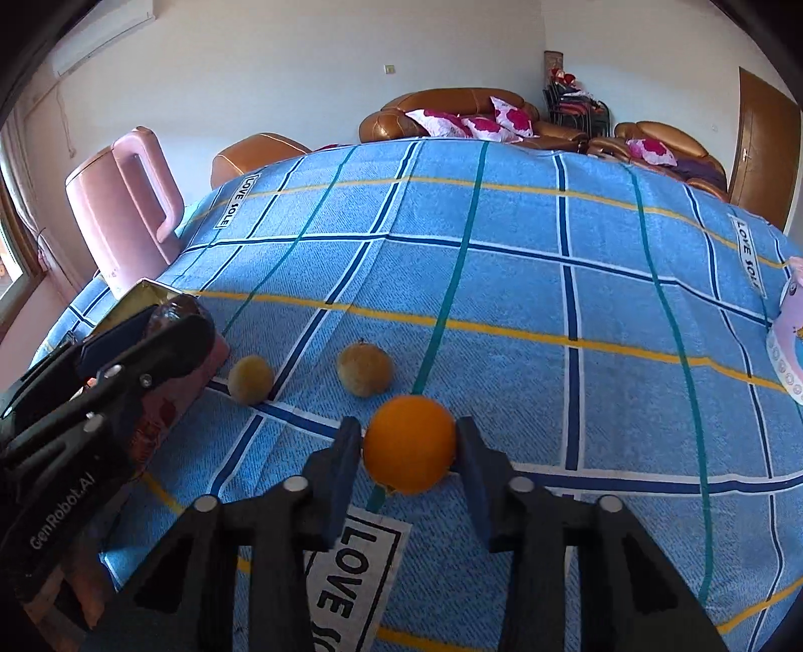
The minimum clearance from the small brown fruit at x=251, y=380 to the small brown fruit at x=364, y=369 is 4 cm.
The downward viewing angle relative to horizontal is 45 deg.
